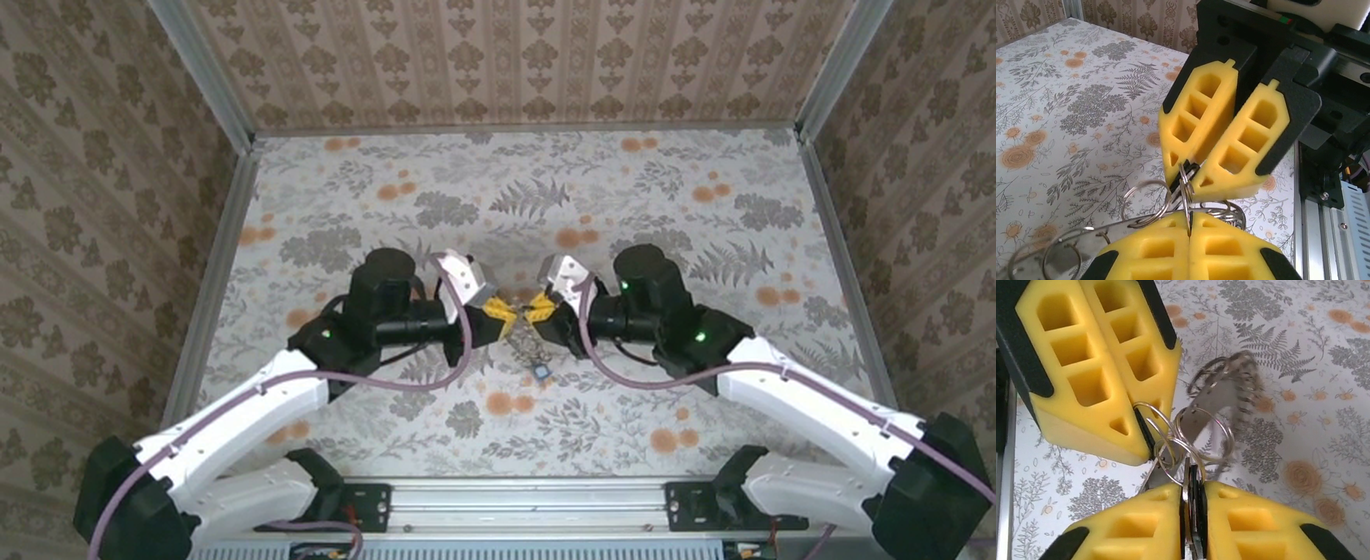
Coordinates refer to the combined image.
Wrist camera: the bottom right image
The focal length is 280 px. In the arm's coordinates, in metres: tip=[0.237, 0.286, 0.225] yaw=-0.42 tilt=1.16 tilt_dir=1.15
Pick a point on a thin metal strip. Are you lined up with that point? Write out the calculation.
Thin metal strip: at (1189, 518)
Going straight down, the gripper lands at: (1193, 494)
Gap right in the image ≈ -0.002 m
Gap up in the image ≈ -0.011 m
Image right, in the arm's axes = (cos(yaw), sin(yaw)) = (cos(-0.42), sin(-0.42)) = (0.913, -0.408)
Image up, in the arm's axes = (-sin(yaw), cos(yaw)) = (0.408, 0.913)
Move = gap right · image right + gap up · image up = -0.002 · (0.913, -0.408) + (-0.011) · (0.408, 0.913) = (-0.006, -0.009) m
Goal = tip + move = (0.237, 0.286) + (-0.006, -0.009) = (0.231, 0.277) m
Length of the move = √((-0.006)² + (-0.009)²) = 0.011 m
Lined up (within 0.02 m)? 0.011 < 0.02, so yes
